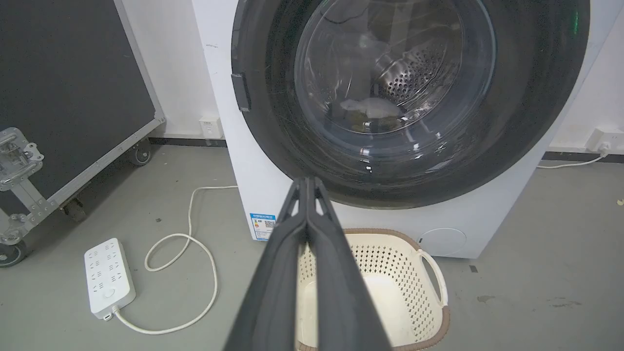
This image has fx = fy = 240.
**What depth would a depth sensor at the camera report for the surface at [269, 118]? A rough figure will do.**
423 millimetres.

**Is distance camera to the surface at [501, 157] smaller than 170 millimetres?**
No.

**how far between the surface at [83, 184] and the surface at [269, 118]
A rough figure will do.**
781 millimetres.

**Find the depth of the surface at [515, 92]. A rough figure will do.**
333 millimetres.

